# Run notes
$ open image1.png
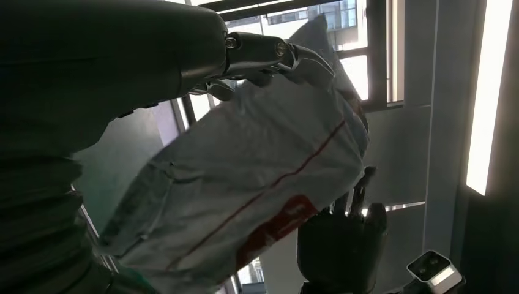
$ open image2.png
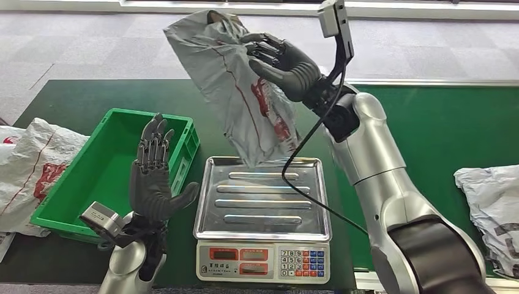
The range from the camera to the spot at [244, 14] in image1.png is 279 centimetres.
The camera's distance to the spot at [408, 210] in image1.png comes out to 268 centimetres.
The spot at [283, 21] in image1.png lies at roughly 285 centimetres from the camera.
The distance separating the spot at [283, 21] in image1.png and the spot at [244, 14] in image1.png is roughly 42 centimetres.
